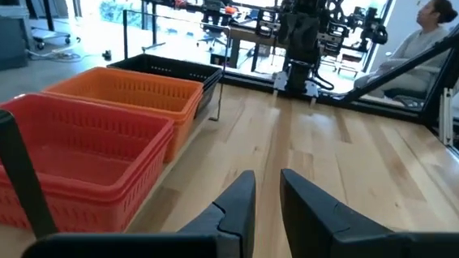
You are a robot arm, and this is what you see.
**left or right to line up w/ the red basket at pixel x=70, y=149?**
left

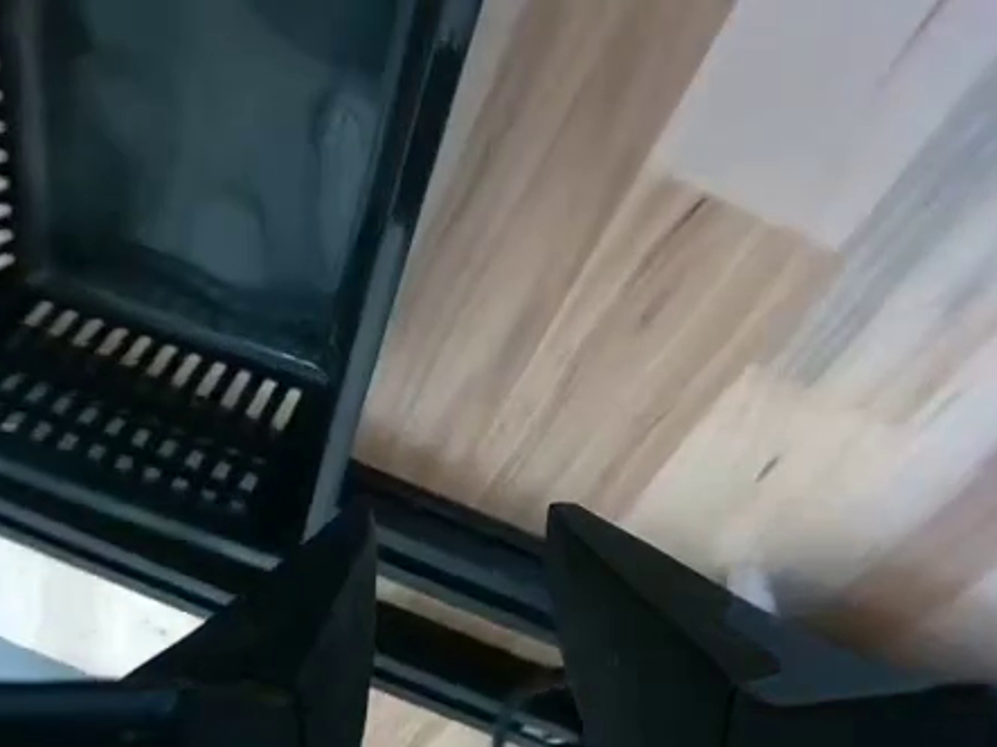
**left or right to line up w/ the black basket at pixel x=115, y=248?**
left

